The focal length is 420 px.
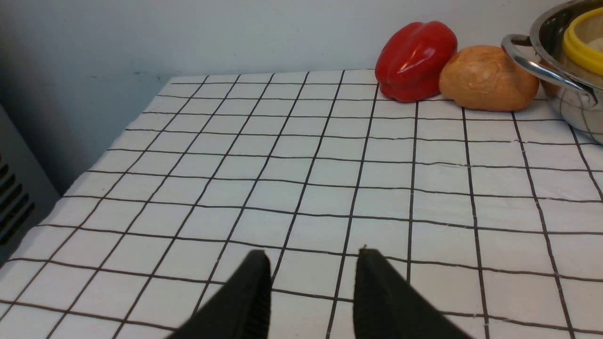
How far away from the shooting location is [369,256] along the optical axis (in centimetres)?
10.9

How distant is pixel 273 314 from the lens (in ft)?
0.901

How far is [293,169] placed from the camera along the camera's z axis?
0.392 m

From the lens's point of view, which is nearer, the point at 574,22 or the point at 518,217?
the point at 518,217

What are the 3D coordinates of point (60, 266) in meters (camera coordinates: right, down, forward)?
(-0.187, 0.070, 0.328)

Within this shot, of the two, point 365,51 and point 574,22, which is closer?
point 574,22

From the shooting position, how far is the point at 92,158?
69.5 cm

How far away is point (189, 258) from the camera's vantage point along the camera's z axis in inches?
12.60

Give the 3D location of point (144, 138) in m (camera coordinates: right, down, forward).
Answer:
(-0.172, -0.040, 0.460)

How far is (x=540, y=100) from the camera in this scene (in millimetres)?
432

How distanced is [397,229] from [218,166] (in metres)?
0.181

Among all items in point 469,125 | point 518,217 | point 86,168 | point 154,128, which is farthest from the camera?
point 86,168

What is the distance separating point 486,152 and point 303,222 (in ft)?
0.583

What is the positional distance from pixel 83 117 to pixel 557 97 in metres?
0.617

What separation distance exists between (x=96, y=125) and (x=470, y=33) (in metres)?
0.537

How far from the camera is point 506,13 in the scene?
468mm

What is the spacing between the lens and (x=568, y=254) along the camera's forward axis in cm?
28.6

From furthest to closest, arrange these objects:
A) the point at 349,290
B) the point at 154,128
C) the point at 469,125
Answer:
the point at 154,128
the point at 469,125
the point at 349,290

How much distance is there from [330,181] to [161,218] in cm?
14.7

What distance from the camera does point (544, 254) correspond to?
288 millimetres

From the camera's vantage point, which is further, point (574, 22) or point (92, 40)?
point (92, 40)

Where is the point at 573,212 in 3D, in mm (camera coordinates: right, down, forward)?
(198, 28, 314)

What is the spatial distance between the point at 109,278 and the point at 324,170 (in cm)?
19.4
